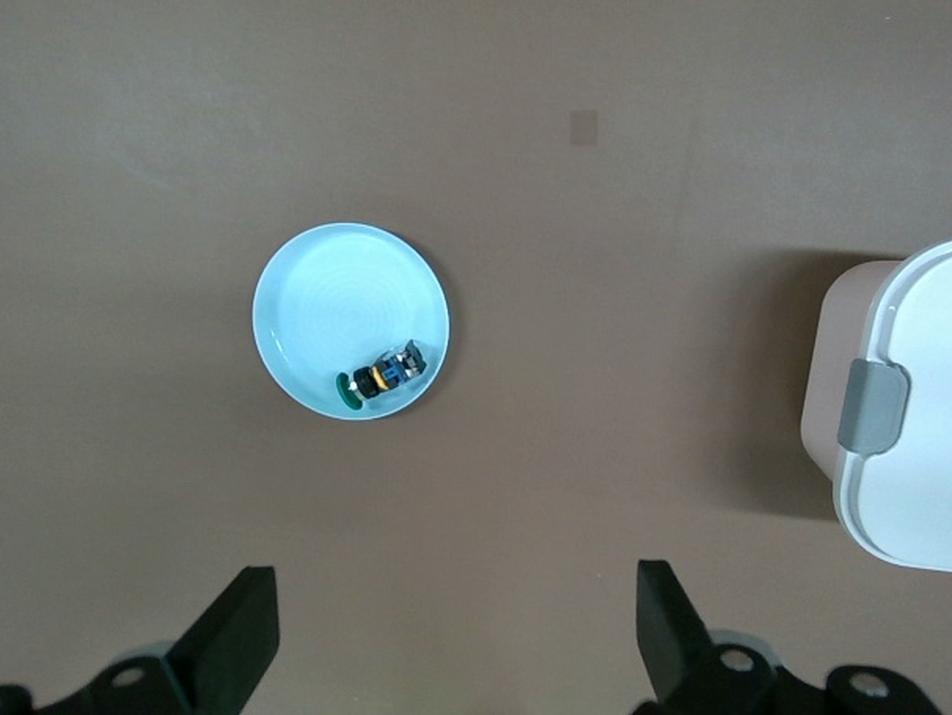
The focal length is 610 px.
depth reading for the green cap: 55 centimeters
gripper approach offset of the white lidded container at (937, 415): 25 centimeters
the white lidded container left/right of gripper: right
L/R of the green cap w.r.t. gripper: left
